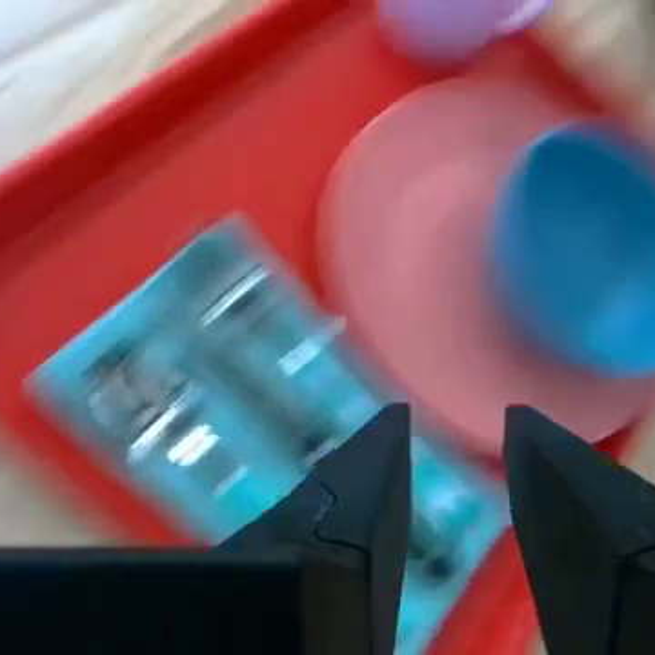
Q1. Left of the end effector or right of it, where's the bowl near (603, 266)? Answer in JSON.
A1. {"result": "right"}

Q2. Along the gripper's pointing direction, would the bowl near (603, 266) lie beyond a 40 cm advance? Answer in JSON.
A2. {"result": false}

